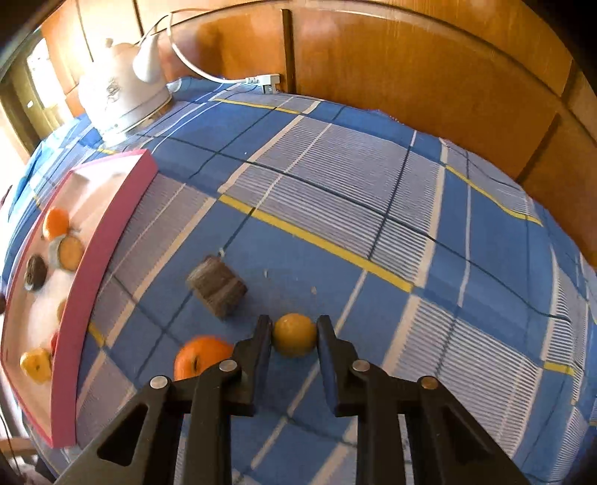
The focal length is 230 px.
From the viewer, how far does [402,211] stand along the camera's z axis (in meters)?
0.170

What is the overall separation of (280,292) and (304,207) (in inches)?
2.73

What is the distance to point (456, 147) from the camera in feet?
0.690

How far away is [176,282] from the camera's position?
148 mm

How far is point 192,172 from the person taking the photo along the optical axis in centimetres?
19.8

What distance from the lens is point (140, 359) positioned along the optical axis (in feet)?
0.398

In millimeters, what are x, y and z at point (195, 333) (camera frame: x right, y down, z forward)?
(-63, 47, 132)

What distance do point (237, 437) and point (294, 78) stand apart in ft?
1.414

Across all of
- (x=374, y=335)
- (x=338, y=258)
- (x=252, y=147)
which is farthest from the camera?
(x=252, y=147)

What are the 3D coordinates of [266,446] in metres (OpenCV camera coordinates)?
(-0.016, 0.108, 0.100)

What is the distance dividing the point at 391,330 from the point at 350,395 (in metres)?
0.077

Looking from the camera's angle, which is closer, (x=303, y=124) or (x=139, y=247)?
(x=139, y=247)

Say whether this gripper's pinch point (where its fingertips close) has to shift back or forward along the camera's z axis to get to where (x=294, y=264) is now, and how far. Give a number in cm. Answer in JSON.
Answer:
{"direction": "forward", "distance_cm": 2.5}

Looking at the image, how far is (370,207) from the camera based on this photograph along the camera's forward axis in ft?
0.565

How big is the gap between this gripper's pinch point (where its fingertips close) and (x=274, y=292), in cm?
2.6

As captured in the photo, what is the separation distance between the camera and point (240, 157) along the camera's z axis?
204mm

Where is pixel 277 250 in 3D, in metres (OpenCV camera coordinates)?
(-0.011, -0.007, 0.159)

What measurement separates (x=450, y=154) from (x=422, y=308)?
0.644ft

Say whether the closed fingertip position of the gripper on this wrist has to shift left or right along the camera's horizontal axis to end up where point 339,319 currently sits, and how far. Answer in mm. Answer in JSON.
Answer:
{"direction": "right", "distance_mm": 27}

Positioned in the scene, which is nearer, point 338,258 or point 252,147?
point 338,258

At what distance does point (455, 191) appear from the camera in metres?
0.181

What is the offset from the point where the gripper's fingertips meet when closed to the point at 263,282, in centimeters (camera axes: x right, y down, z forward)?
(-2.1, -2.2, 1.9)

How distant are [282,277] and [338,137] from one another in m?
0.166

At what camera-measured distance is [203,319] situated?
0.137 metres

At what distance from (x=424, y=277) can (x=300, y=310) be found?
0.297 ft

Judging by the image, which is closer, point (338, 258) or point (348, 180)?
point (338, 258)

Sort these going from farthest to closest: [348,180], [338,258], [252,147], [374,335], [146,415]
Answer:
1. [252,147]
2. [348,180]
3. [338,258]
4. [374,335]
5. [146,415]
